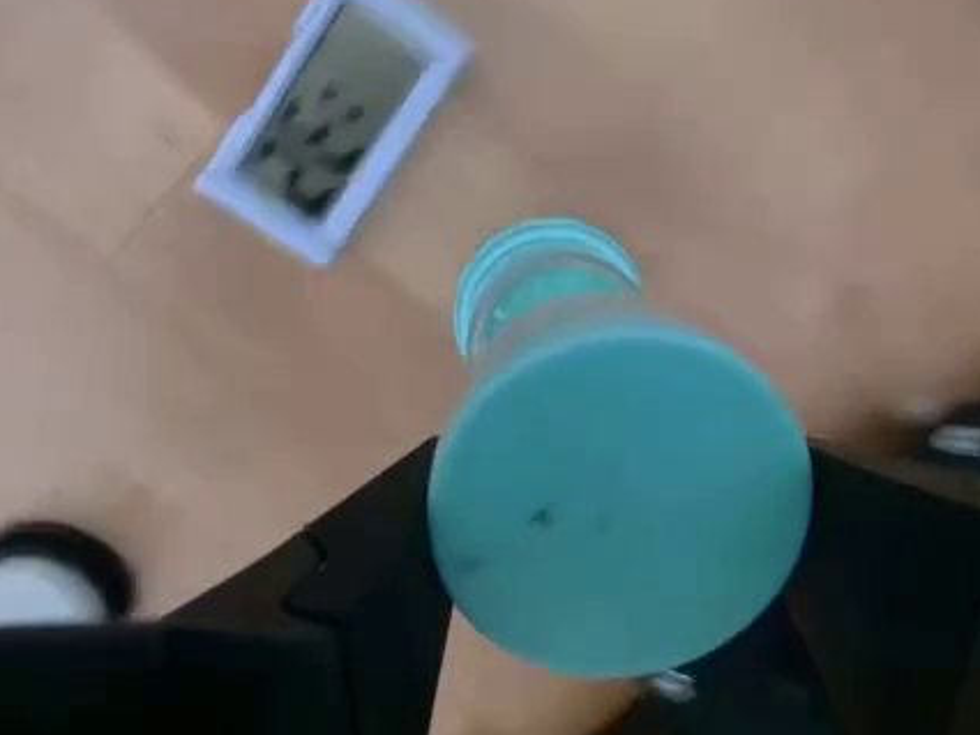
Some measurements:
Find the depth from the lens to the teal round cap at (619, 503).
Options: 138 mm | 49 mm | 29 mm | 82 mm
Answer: 82 mm
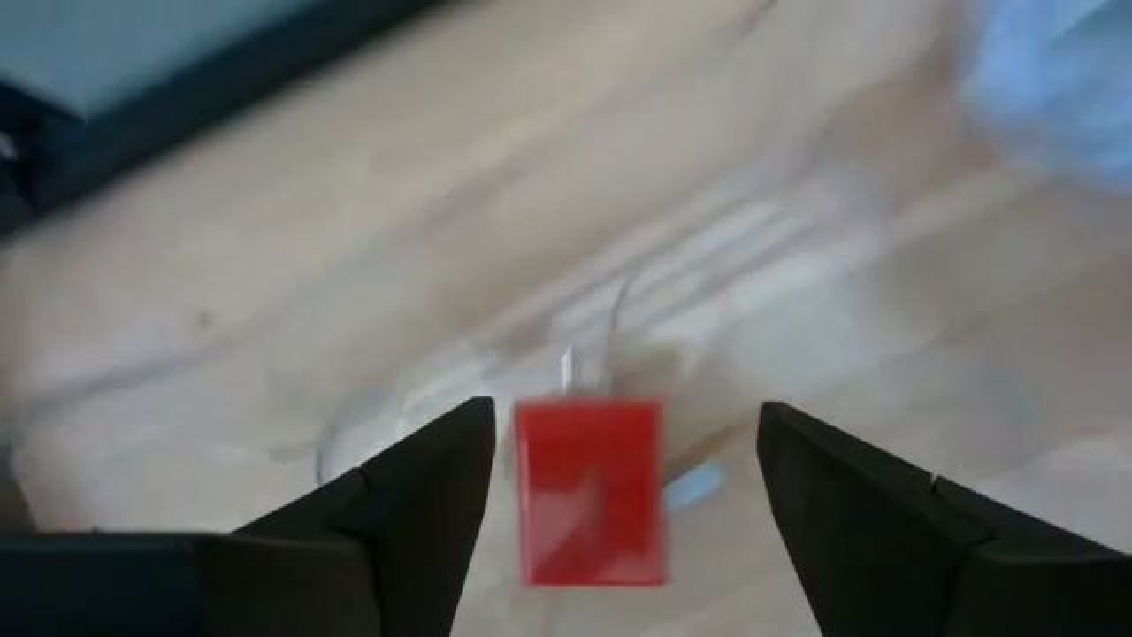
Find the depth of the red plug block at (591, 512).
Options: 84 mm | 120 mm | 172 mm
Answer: 172 mm
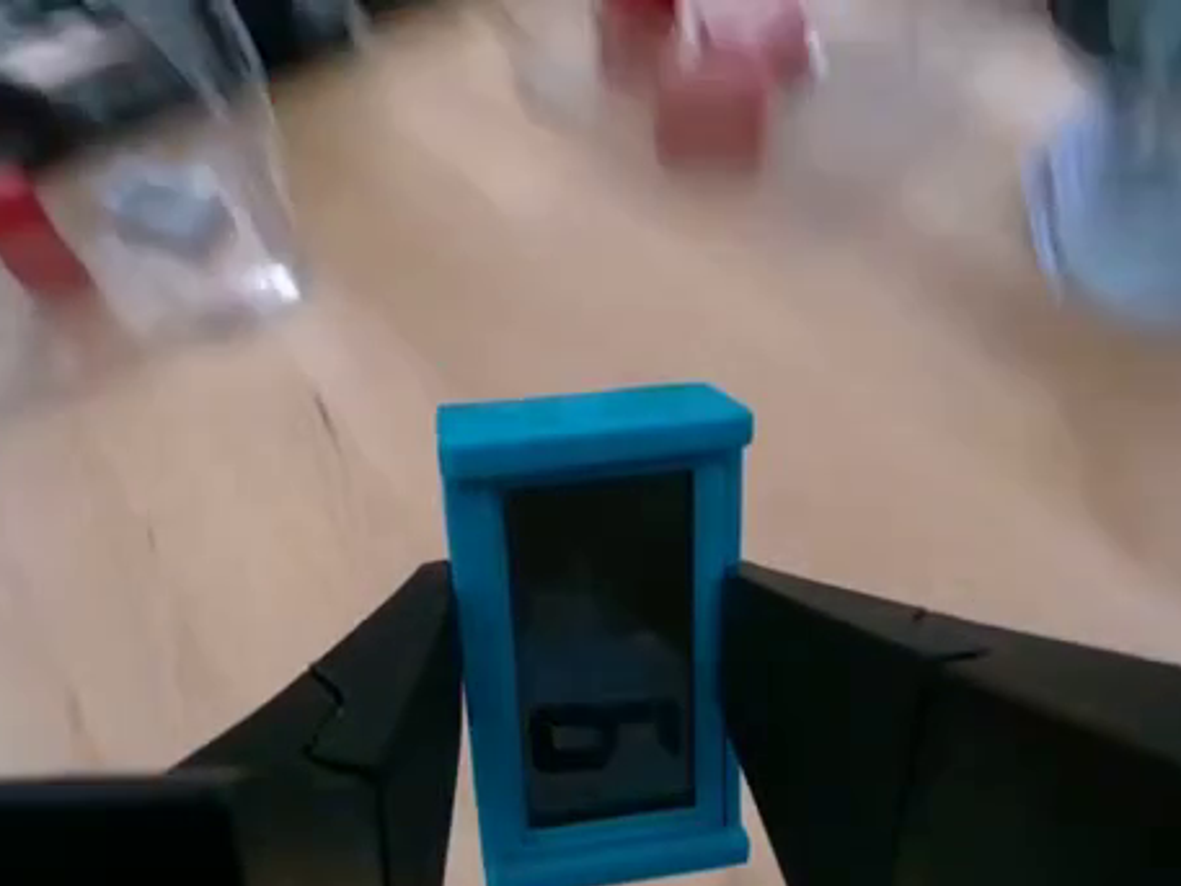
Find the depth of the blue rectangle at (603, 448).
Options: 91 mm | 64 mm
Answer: 91 mm
